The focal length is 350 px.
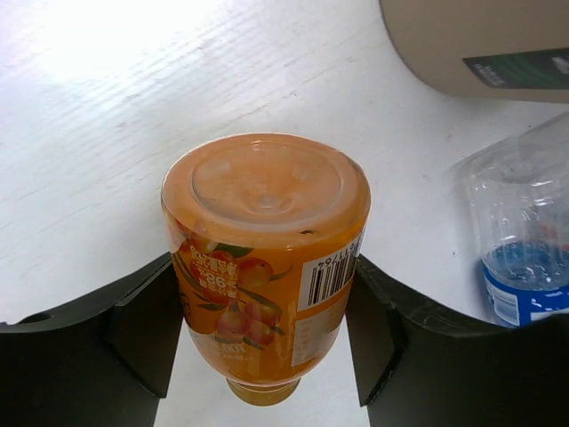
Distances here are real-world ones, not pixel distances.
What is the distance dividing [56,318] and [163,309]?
4.2cm

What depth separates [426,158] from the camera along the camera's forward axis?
25.8 cm

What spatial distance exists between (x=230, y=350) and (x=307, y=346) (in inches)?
0.93

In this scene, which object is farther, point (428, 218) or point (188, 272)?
point (428, 218)

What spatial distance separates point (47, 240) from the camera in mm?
213

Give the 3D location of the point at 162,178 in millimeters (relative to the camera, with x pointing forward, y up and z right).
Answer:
(218, 24, -72)

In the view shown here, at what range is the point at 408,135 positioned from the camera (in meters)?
0.248

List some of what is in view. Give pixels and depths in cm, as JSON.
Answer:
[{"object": "orange bottle", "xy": [267, 231], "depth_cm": 8.5}]

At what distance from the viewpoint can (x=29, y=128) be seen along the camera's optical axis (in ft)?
0.632

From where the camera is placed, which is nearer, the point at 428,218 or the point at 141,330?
the point at 141,330

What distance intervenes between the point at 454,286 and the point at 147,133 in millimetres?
275

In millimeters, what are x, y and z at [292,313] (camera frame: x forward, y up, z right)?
(94, -26, 4)

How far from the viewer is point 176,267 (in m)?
0.106

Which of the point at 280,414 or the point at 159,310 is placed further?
the point at 280,414

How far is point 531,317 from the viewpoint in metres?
0.263

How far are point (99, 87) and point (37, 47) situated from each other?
0.033m

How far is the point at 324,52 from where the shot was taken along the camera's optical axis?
0.217 m

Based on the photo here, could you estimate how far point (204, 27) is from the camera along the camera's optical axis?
19.7cm
